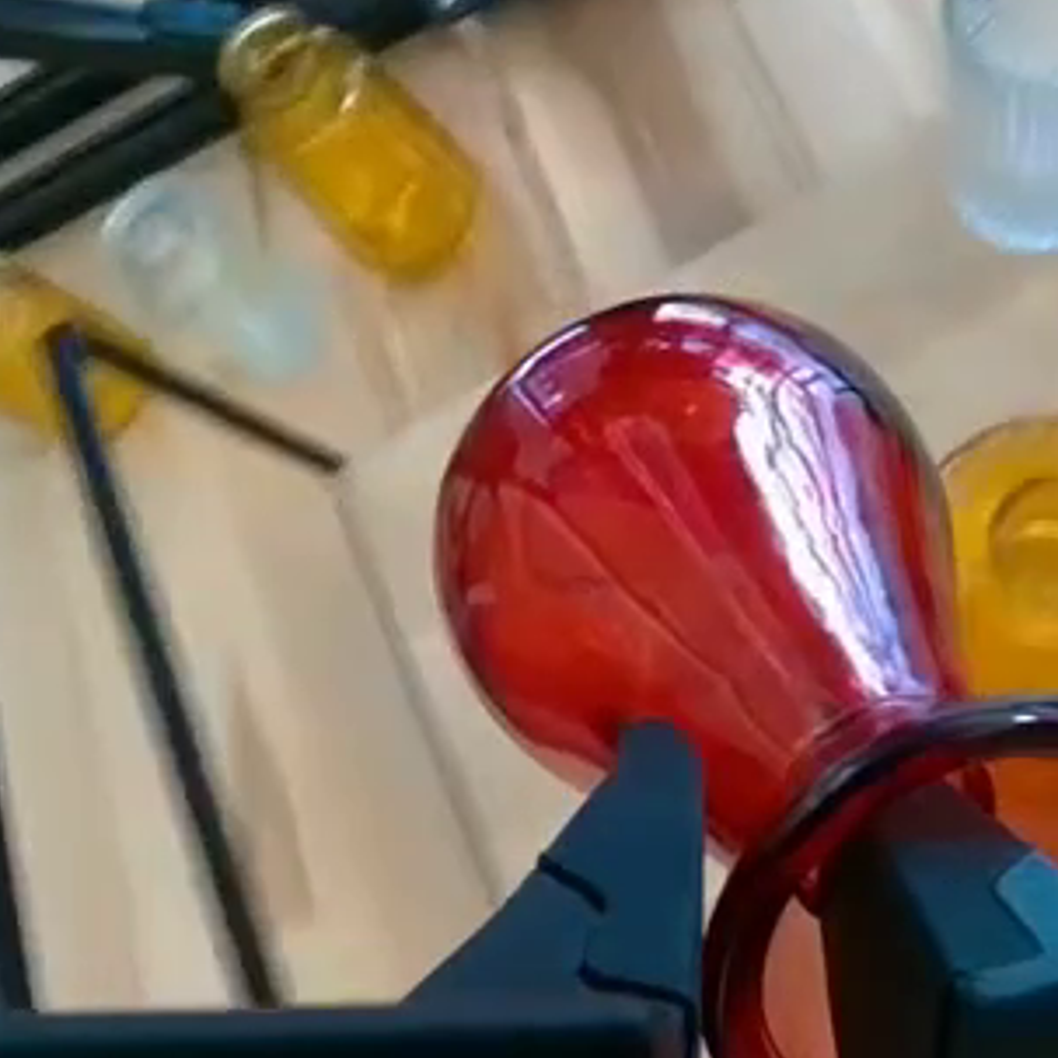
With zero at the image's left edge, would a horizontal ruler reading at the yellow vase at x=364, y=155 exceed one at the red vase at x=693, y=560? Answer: no
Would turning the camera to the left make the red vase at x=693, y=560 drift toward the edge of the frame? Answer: yes
